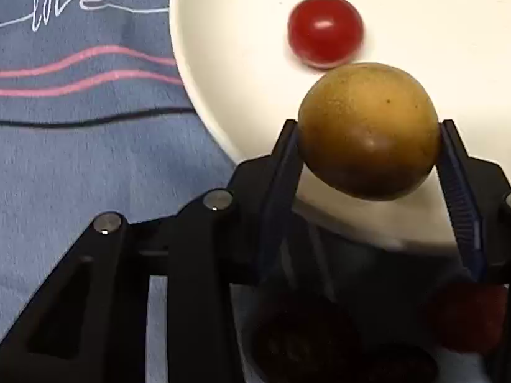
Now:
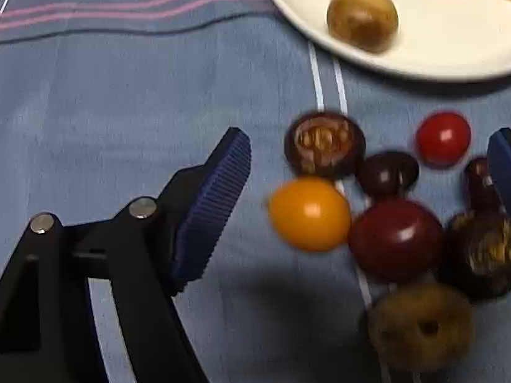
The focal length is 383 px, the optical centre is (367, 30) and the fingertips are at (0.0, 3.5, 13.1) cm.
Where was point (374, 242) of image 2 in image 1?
out of view
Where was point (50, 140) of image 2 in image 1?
out of view
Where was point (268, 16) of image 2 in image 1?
[192, 116]
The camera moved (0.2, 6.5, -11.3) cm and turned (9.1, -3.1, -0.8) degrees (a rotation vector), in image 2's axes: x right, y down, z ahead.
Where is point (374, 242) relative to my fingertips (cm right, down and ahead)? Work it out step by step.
In image 1: out of view, so can't triangulate
Depth by eye ≈ 14.0 cm
Right of the camera ≈ 0.3 cm
Down from the camera ≈ 8.7 cm
Offset = (right, down, depth) - fingertips = (0.3, 8.7, 14.0) - (0.0, 3.5, 13.1) = (0.3, 5.2, 0.9) cm
Between the fingers? no
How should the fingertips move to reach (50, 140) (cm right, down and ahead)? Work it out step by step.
In image 1: out of view, so can't triangulate
Depth by eye ≈ 17.6 cm
Right of the camera ≈ -20.4 cm
Down from the camera ≈ 7.1 cm
Offset = (right, down, depth) - fingertips = (-20.4, 7.1, 17.6) - (0.0, 3.5, 13.1) = (-20.4, 3.6, 4.5) cm
Between the fingers? no
